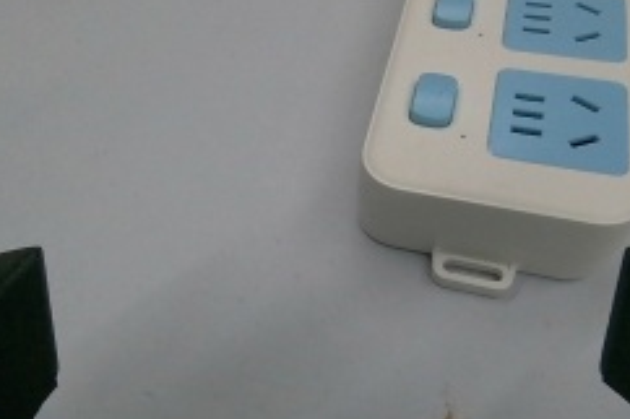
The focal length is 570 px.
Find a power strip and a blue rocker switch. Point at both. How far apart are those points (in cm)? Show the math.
Power strip: at (503, 191), depth ≈ 13.9 cm
Blue rocker switch: at (438, 87), depth ≈ 15.6 cm
Gap in the image plane ≈ 3.3 cm
Depth gap = 15.6 - 13.9 = 1.7 cm
Distance = √(gap in the image plane² + depth gap²) = √(3.3² + 1.7²) = 3.7 cm
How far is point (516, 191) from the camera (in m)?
0.139
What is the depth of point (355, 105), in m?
0.199
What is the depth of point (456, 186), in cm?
14.1
